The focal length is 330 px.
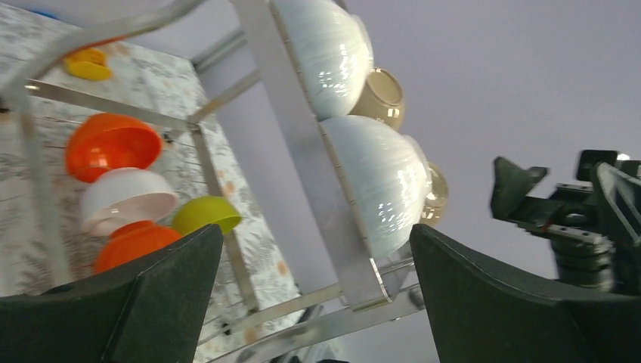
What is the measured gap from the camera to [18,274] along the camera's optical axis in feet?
1.152

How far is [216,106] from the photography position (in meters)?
0.593

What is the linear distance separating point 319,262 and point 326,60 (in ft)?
2.277

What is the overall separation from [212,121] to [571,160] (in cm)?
81.4

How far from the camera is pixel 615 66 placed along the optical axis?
622mm

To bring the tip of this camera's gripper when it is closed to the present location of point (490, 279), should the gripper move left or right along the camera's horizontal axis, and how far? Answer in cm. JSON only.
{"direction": "right", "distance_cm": 4.5}

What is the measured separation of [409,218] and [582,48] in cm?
67.0

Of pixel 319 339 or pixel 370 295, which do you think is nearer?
pixel 370 295

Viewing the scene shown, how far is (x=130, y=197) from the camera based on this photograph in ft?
1.194

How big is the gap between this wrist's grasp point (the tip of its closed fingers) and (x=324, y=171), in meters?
0.103

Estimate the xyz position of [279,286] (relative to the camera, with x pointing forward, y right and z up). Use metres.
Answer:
(0.772, -0.102, -0.240)

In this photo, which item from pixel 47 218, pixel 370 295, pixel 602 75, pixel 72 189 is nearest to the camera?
pixel 370 295

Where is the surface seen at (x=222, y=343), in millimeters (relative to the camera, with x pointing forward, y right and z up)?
(553, -170, -272)

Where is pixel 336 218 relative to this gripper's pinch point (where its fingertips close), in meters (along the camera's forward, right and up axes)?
(0.094, 0.013, -0.006)

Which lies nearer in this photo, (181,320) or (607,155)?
(181,320)

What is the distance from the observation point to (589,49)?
24.77 inches

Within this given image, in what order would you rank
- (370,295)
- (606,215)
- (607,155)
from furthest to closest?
(607,155) > (606,215) > (370,295)

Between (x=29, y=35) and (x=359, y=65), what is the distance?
524 mm

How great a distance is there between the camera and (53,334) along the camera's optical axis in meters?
0.055

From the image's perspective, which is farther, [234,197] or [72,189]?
[234,197]

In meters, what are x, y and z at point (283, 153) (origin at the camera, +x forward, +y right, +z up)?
(0.847, -0.099, 0.083)

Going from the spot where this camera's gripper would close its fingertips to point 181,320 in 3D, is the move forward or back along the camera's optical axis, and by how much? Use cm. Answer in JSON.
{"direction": "back", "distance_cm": 4.4}

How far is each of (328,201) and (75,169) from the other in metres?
0.334

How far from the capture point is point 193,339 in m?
0.115

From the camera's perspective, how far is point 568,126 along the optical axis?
2.183 feet

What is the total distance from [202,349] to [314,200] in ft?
1.336

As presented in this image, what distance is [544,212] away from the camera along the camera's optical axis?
36.5 centimetres
